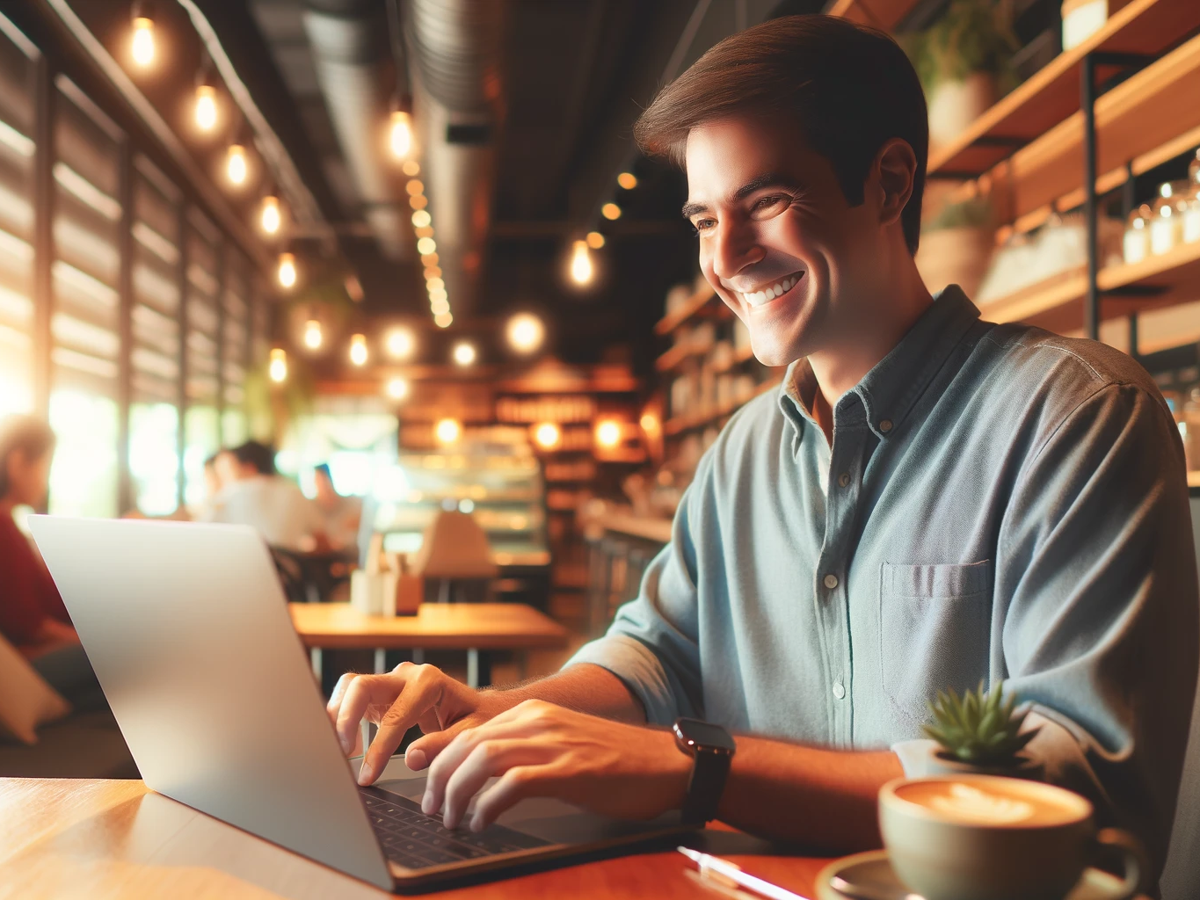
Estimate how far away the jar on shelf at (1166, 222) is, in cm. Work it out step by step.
Endpoints: (1166, 181), (1166, 251)
Actual size ≈ 16.6 cm
Size in the image = 251 - 181 = 70 px
Focal length ≈ 1010 px
Distance from the camera = focal length × actual size / size in the image = 1010 × 16.6 / 70 = 239.5 cm
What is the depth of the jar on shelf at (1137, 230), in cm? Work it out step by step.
Endpoints: (1139, 206), (1136, 262)
Actual size ≈ 14.0 cm
Size in the image = √((1139 - 1136)² + (262 - 206)²) = 56 px
Distance from the camera = focal length × actual size / size in the image = 1010 × 14.0 / 56 = 252.5 cm
